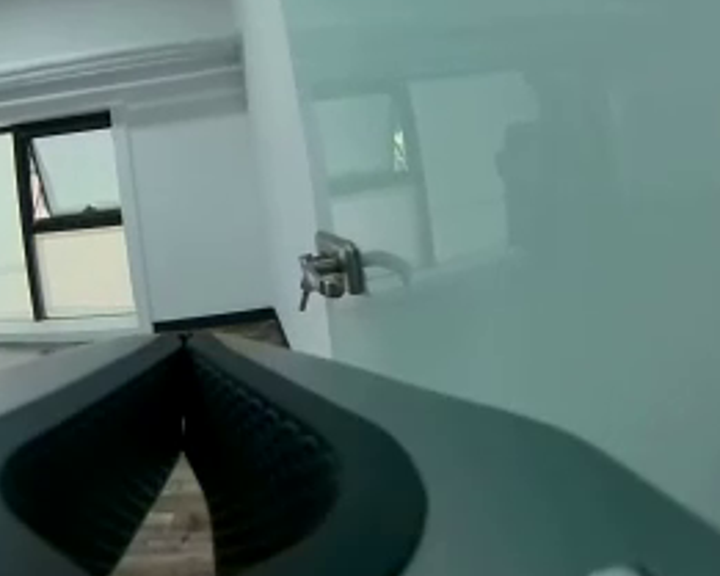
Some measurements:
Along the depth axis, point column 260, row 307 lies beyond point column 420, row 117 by 273 cm.
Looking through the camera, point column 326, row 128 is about 57 cm away.
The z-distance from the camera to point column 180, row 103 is 241 cm.
